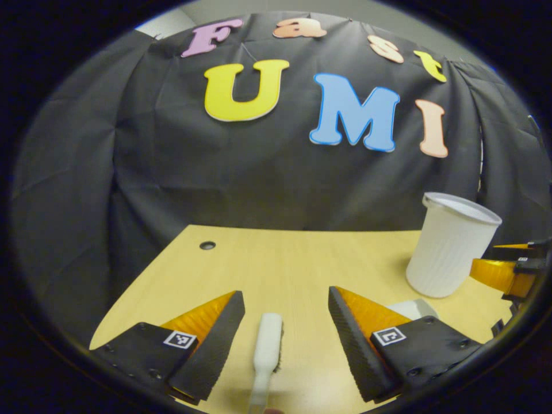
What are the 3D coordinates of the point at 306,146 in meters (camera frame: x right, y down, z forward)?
(0.089, -0.207, 0.518)

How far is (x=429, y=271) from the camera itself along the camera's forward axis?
26.4cm

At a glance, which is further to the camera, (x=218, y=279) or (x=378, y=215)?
(x=378, y=215)

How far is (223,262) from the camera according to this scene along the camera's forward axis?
0.424 metres

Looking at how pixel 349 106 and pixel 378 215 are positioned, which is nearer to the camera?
pixel 349 106

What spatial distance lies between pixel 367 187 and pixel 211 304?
23.62 inches

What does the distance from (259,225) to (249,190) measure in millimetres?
144

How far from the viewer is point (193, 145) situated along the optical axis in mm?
511

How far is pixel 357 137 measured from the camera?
0.496 m

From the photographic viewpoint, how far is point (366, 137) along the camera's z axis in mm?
493

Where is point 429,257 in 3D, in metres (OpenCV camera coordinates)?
(0.314, 0.117, 0.265)

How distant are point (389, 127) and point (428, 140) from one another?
0.632ft

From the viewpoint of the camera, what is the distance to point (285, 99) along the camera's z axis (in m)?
0.453

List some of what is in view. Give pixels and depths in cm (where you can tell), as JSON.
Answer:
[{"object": "bin", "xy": [451, 246]}, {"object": "dustpan", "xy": [416, 309]}, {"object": "small white broom", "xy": [267, 356]}, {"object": "wooden desktop", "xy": [284, 259], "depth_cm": 45.6}]

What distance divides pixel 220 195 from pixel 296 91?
1.441ft

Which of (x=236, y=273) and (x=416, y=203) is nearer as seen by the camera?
(x=236, y=273)

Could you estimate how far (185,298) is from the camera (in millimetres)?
287

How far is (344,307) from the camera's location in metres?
0.096
